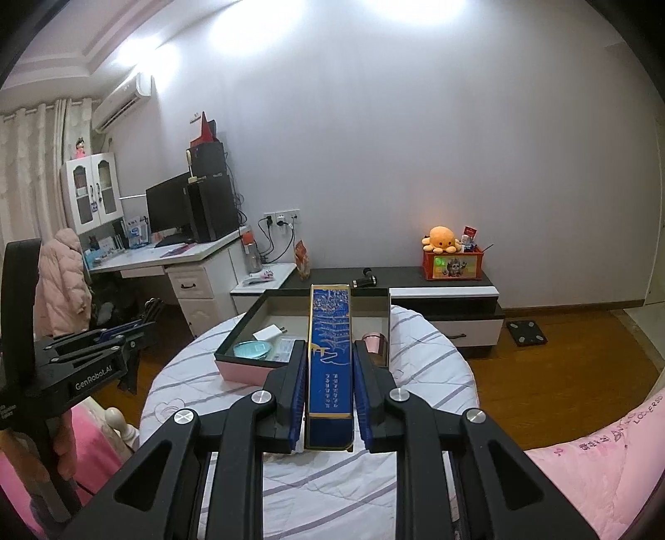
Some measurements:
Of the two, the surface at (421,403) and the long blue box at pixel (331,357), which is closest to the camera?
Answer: the surface at (421,403)
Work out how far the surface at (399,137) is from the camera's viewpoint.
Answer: 1.208 m
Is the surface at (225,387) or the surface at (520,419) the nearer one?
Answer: the surface at (225,387)
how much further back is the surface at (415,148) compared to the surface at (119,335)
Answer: 1.066 m
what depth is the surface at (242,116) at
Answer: 1.298 m
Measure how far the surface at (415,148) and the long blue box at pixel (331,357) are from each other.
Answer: 1.444 m
